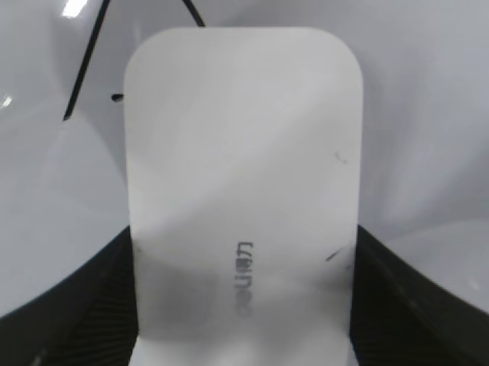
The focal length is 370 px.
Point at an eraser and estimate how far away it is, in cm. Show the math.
Pixel: (242, 152)
Endpoints: (128, 196), (358, 196)
Size in the image = 358 - 128 = 230 px
Physical size: about 6.0 cm
Depth = focal length * physical size / size in the image = 370 * 6.0 / 230 = 9.7 cm
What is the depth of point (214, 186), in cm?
9.7
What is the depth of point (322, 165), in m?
0.10
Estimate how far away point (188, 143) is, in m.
0.10
